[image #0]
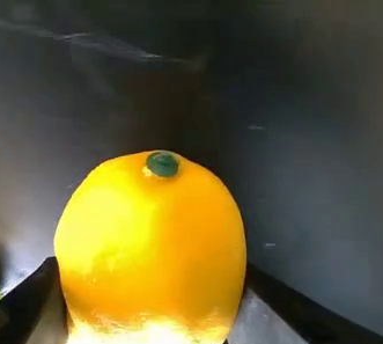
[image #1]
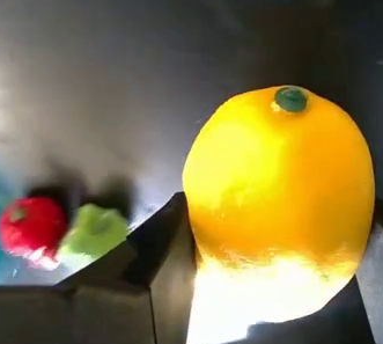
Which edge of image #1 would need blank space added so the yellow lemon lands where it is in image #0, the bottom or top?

Top.

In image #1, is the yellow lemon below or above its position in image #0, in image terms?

Above.

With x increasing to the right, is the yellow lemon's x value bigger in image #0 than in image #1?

No.

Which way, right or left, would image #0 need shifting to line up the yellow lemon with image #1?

Right.

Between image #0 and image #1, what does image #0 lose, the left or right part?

Left.

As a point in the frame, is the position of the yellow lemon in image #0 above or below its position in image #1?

Below.

